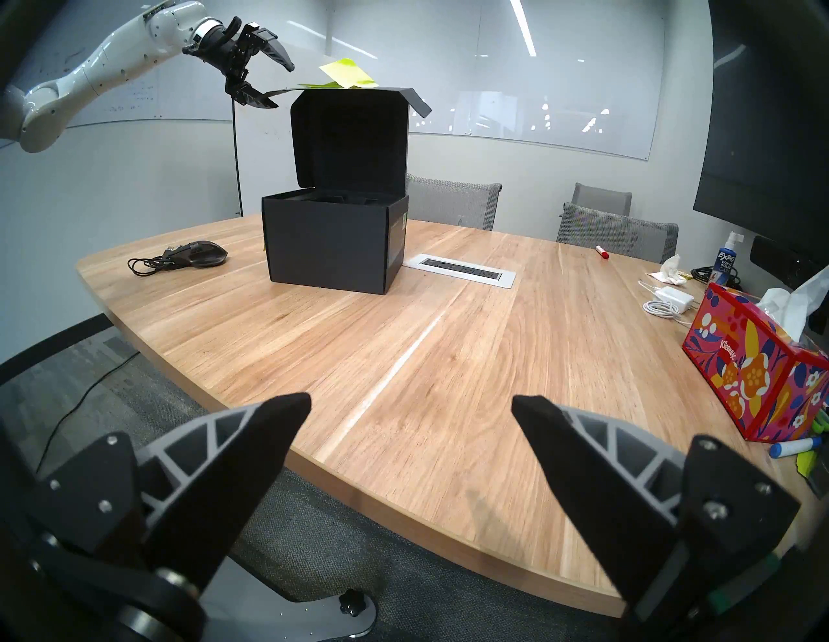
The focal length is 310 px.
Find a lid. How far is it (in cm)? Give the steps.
Position in the image: (349, 132)
Edges: (292, 132), (407, 142)
Size in the image = √((407 − 292)² + (142 − 132)²) = 115 px
Actual size ≈ 22.7 cm
Distance from the camera = focal length × actual size ÷ size in the image = 310 × 22.7 ÷ 115 = 61.2 cm
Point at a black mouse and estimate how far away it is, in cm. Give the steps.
Position in the image: (199, 252)
Edges: (163, 256), (227, 252)
Size in the image = √((227 − 163)² + (256 − 252)²) = 64 px
Actual size ≈ 13.6 cm
Distance from the camera = focal length × actual size ÷ size in the image = 310 × 13.6 ÷ 64 = 65.9 cm
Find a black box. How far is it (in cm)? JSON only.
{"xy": [335, 232], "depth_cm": 52.2}
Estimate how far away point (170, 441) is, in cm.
6.6
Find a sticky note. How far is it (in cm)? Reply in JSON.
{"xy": [344, 72], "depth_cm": 47.1}
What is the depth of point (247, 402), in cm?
30.0
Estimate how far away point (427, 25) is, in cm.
241.0
